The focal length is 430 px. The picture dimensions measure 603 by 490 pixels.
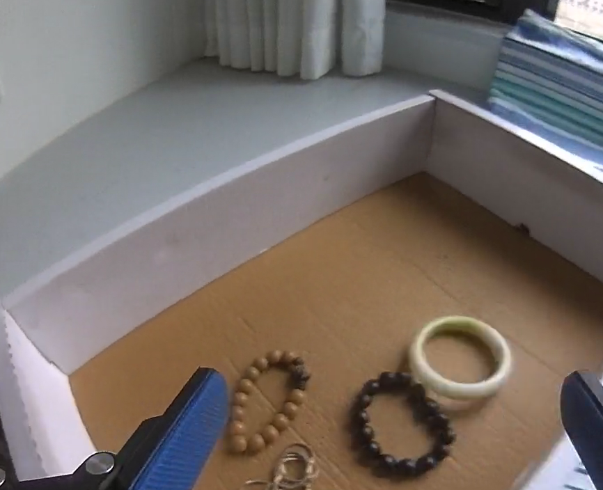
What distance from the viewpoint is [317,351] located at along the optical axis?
0.327 metres

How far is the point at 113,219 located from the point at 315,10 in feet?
1.497

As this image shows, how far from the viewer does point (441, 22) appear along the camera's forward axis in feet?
2.119

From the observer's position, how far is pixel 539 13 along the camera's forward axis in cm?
62.3

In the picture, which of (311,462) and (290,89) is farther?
(290,89)

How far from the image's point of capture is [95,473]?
0.072 meters

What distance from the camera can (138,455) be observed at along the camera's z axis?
7.9 centimetres

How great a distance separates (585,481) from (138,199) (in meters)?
0.536

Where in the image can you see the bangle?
(460,365)

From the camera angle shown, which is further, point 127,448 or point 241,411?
point 241,411

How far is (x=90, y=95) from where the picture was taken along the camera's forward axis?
26.99 inches

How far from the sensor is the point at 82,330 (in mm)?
315

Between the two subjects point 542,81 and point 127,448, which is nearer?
point 127,448

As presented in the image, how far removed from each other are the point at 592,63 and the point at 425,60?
0.965 ft

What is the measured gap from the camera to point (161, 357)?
332 millimetres

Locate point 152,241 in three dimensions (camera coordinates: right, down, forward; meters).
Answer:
(-0.116, -0.003, 0.321)

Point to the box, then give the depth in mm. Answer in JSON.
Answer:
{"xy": [542, 204], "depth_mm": 375}

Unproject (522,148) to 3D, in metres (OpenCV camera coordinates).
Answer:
(0.211, -0.096, 0.369)

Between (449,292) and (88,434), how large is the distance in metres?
0.328
